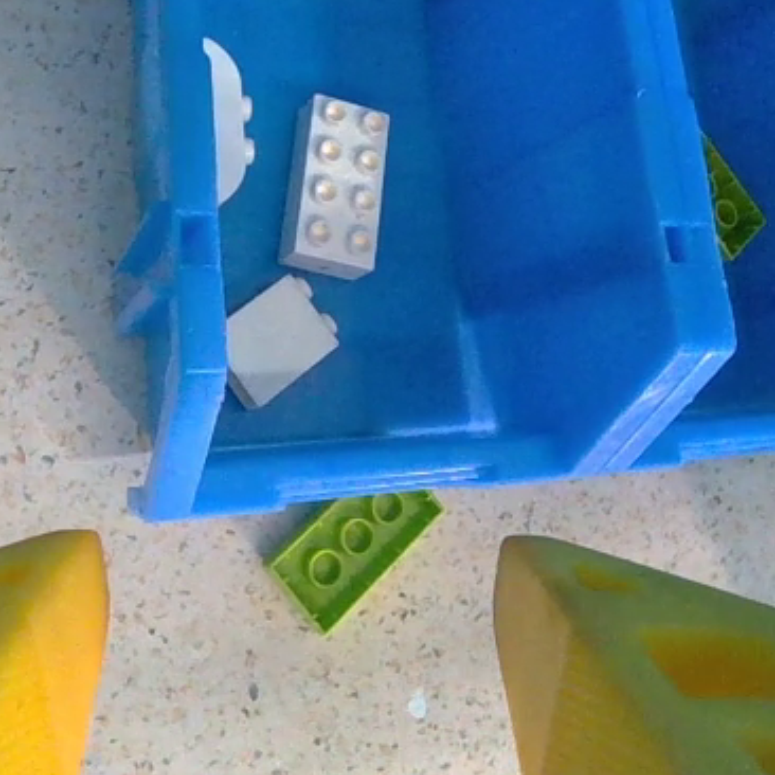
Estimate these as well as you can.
the blue tray located at (166,407) side-to-side offset from the fingertips: 0.032 m to the left.
the blue tray located at (166,407) approach-axis distance ahead of gripper: 0.095 m.
